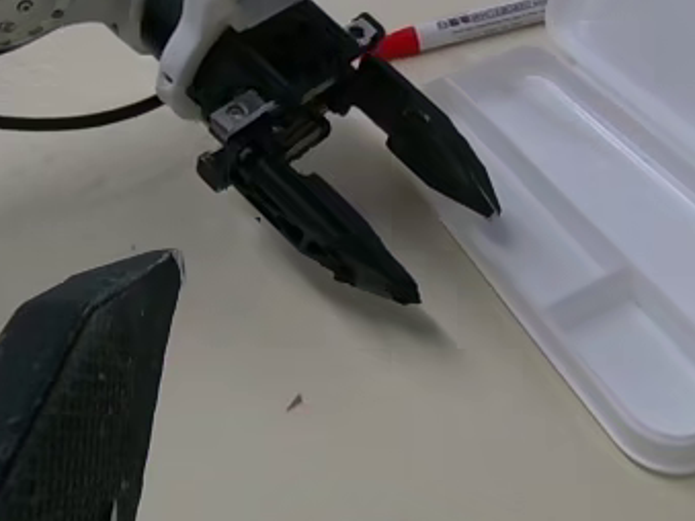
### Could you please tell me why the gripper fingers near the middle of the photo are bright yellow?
The gripper fingers near the middle are actually black, not bright yellow.

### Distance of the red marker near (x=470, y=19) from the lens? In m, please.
0.393 m

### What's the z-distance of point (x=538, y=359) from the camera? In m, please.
0.264 m

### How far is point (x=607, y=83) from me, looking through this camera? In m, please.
0.345 m

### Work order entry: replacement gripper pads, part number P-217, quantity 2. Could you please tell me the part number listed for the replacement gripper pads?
The part number listed is P-217.

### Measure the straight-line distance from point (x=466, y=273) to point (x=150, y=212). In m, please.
0.139 m

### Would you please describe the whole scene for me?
A black two-fingered gripper on a white robot arm reaches over a pale surface, with a dark gripper finger also visible at the left edge. To the right is an open white plastic container with divided compartments. A white marker with a red cap lies near the top.

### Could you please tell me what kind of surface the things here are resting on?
They are resting on a plain, cream-coloured flat surface.

